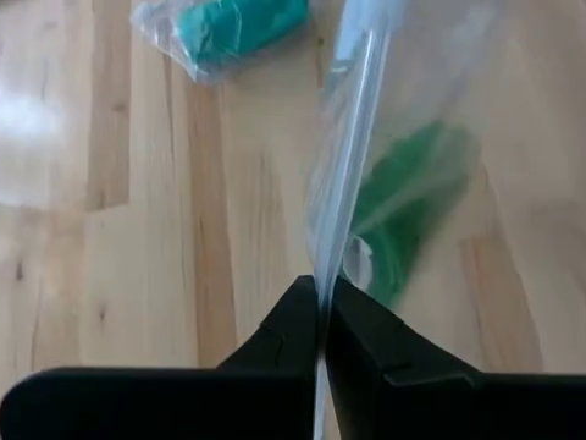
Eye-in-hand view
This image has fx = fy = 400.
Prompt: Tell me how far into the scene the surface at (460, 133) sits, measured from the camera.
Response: about 26.4 centimeters

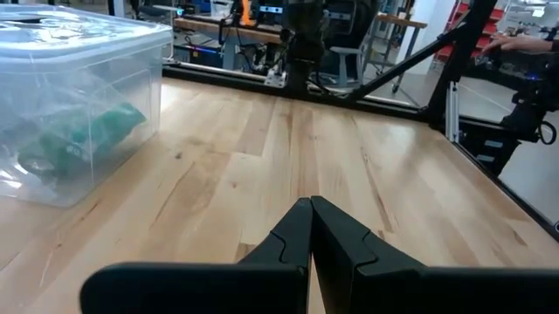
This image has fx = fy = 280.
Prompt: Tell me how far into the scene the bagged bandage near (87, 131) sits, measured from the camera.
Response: about 29.4 centimeters

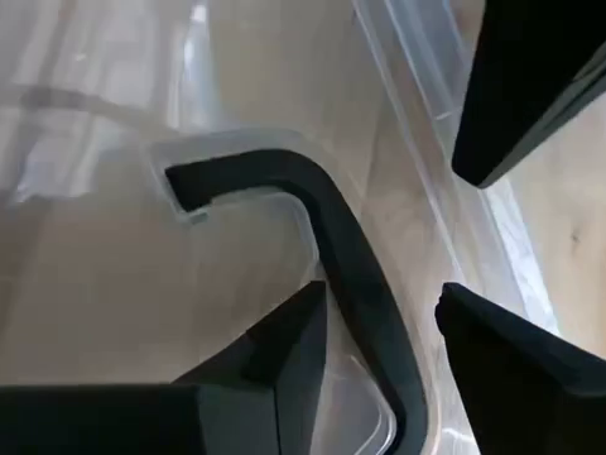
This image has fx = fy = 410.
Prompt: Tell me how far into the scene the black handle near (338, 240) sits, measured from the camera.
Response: about 11.8 centimeters

